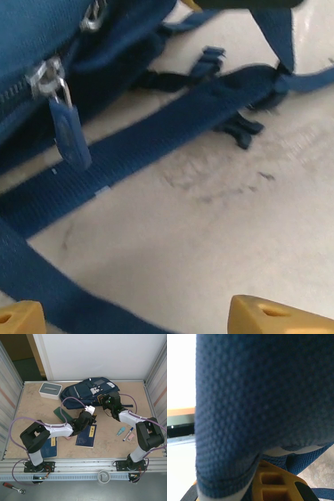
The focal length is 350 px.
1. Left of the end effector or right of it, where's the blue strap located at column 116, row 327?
left
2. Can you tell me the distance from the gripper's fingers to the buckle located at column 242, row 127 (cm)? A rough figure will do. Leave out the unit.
21
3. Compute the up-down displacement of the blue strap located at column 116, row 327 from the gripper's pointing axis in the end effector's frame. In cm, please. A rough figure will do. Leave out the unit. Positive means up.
-8
